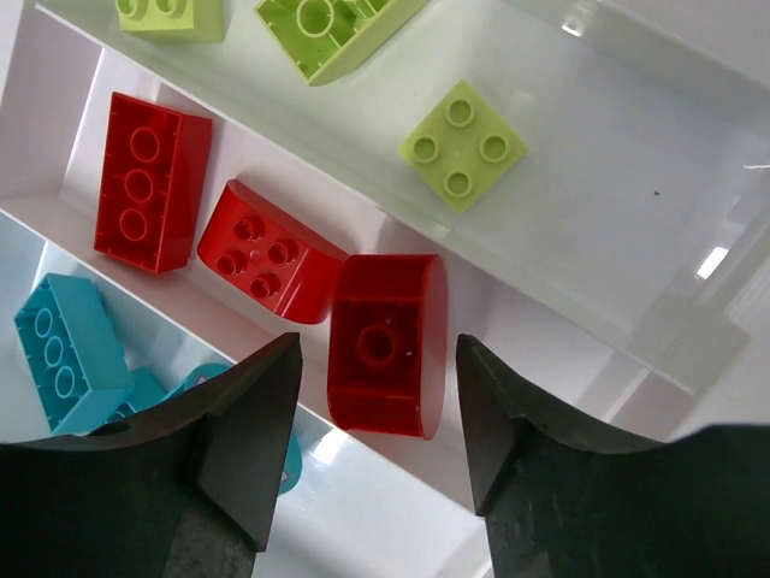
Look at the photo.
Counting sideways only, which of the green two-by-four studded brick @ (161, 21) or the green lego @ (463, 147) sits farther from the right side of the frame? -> The green two-by-four studded brick
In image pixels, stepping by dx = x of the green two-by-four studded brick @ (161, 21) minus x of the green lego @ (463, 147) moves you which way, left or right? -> Left
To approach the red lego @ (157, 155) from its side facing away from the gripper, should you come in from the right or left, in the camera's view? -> Left
